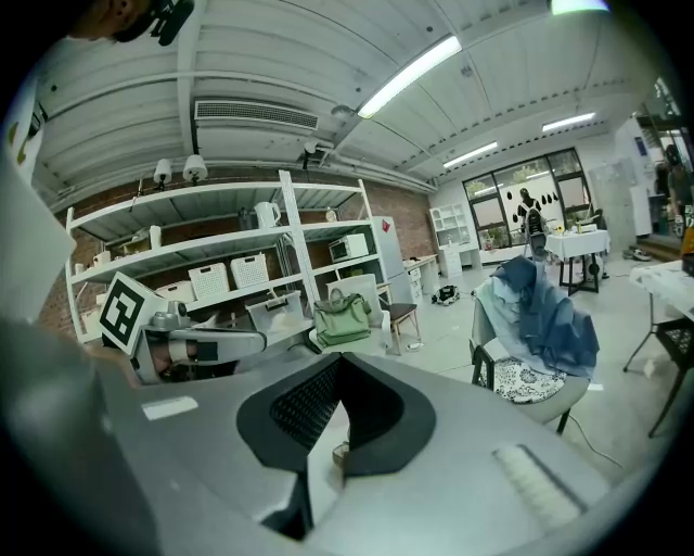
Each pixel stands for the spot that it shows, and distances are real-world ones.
The distance of pixel [268, 327] from pixel [442, 144] is about 3.89 m.
The distance from the camera to pixel [307, 289] is 1.36 m.
From the lens, pixel [268, 327] is about 1.14 m away.
Between pixel [301, 166] and pixel [397, 345], the one that lies farther from the camera is pixel [301, 166].
The direct distance between pixel [418, 196] and pixel [301, 166] works out to 3.31 m.
In this image, the depth of pixel [418, 196] is roughly 3.99 m.
